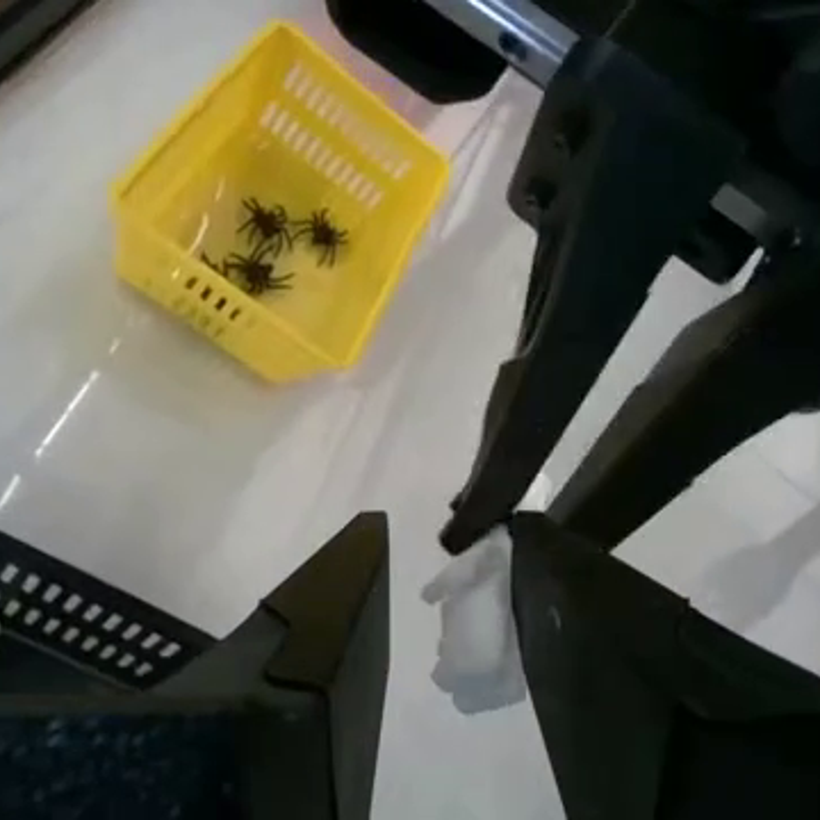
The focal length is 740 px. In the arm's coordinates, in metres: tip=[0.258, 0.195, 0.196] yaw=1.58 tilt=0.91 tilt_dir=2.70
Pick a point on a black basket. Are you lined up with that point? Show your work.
Black basket: at (89, 641)
Spot straight below the gripper: (455, 545)
Offset right in the picture ≈ -0.027 m
Offset up in the picture ≈ 0.008 m (measured in the arm's xy plane; from this camera angle, the point appears below the landing spot)
Picture right, in the arm's axes = (cos(yaw), sin(yaw)) = (cos(1.58), sin(1.58)) = (-0.009, 1.000)
Picture up, in the arm's axes = (-sin(yaw), cos(yaw)) = (-1.000, -0.009)
Move = offset right × picture right + offset up × picture up = -0.027 × (-0.009, 1.000) + 0.008 × (-1.000, -0.009) = (-0.008, -0.027) m
New position = tip + move = (0.258, 0.195) + (-0.008, -0.027) = (0.250, 0.168) m
Length of the move = √((-0.008)² + (-0.027)²) = 0.028 m
Lined up (within 0.02 m)? 0.028 ≥ 0.02, so no
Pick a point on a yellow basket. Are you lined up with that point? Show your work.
Yellow basket: at (285, 137)
Spot straight below the gripper: (455, 545)
Offset right in the picture ≈ 0.030 m (measured in the arm's xy plane; from this camera angle, the point appears left of the landing spot)
Offset up in the picture ≈ 0.269 m
Picture right, in the arm's axes = (cos(yaw), sin(yaw)) = (cos(1.58), sin(1.58)) = (-0.009, 1.000)
Picture up, in the arm's axes = (-sin(yaw), cos(yaw)) = (-1.000, -0.009)
Move = offset right × picture right + offset up × picture up = 0.030 × (-0.009, 1.000) + 0.269 × (-1.000, -0.009) = (-0.269, 0.028) m
New position = tip + move = (0.258, 0.195) + (-0.269, 0.028) = (-0.011, 0.223) m
Length of the move = √((-0.269)² + 0.028²) = 0.270 m
Lined up (within 0.02 m)? 0.270 ≥ 0.02, so no
